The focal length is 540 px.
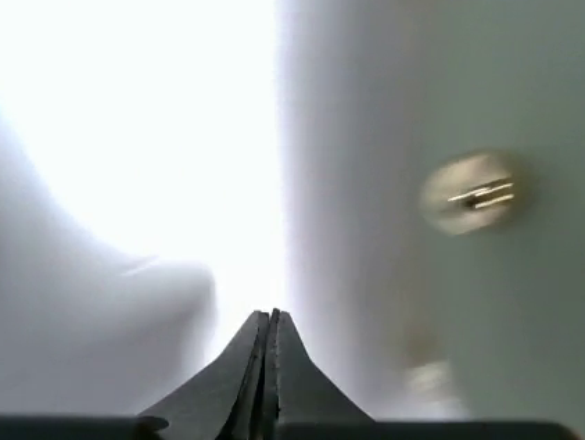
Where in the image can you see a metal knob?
(472, 196)

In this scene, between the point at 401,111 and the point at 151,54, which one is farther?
the point at 401,111

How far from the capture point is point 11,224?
6.07 inches

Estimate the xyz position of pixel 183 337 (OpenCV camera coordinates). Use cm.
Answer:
(-3.6, 3.9, 17.8)

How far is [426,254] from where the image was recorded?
0.204 meters

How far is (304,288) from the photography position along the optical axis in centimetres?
19.5

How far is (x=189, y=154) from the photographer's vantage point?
17.3 cm

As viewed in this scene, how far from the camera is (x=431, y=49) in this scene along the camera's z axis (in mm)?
191

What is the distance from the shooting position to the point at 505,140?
0.552 ft

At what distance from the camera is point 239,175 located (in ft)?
0.593

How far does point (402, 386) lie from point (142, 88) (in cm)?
14.9

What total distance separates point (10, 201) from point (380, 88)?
12.7 centimetres

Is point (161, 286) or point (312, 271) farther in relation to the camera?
point (312, 271)

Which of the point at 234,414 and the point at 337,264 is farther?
the point at 337,264

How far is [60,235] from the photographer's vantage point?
0.160 metres

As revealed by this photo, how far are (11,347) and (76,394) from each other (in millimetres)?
25

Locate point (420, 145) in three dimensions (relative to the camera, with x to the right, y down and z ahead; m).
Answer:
(0.047, -0.027, 0.202)
